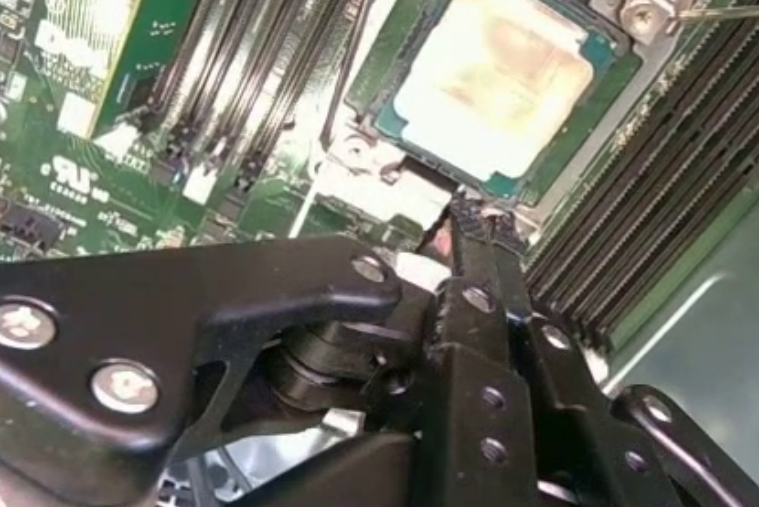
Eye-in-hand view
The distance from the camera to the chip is 19.0 centimetres.
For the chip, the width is 4.4 centimetres.
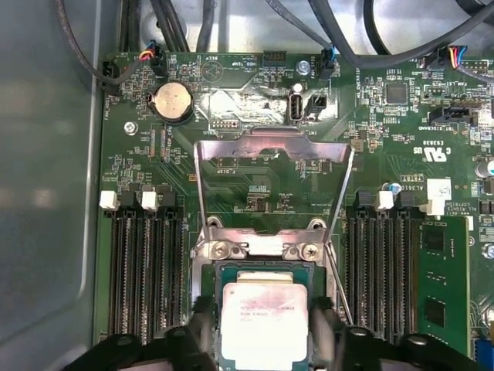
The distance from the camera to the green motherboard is 16.6 centimetres.
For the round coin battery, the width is 2.3 centimetres.
